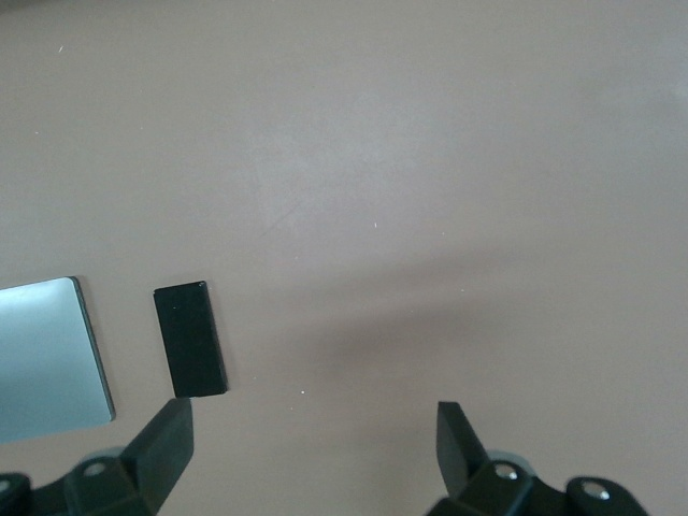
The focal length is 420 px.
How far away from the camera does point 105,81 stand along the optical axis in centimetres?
53.2

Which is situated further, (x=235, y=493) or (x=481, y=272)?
(x=235, y=493)

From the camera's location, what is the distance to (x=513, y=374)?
569 millimetres

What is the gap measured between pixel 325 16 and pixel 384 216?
0.857ft

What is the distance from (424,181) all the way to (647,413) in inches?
17.66

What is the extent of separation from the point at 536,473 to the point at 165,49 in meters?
0.76

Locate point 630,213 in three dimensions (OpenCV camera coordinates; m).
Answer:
(0.372, -0.061, 0.540)

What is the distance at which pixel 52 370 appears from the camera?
573mm

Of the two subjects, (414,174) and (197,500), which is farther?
(197,500)

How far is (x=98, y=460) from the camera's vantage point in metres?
0.11

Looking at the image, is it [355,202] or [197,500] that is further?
[197,500]

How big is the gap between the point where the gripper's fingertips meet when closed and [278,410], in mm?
451

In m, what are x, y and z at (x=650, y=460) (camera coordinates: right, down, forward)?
(0.428, 0.283, 0.580)

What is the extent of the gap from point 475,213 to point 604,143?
0.611 feet

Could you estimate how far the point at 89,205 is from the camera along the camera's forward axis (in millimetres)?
551

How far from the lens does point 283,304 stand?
56.3 cm

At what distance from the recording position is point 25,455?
0.59 meters

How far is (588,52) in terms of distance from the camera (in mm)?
517

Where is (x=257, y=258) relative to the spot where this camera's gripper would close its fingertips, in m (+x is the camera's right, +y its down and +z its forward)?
(-0.108, -0.061, 0.392)

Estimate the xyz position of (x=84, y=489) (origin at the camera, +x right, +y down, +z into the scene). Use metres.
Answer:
(-0.063, 0.055, 0.098)

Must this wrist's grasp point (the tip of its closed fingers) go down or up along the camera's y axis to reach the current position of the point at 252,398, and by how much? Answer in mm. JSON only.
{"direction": "down", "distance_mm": 134}

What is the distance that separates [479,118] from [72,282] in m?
0.58

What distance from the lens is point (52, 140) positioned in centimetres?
54.2

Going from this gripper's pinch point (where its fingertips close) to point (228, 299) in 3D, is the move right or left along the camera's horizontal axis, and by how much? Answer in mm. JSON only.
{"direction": "left", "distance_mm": 149}

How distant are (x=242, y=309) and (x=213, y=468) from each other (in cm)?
24.0
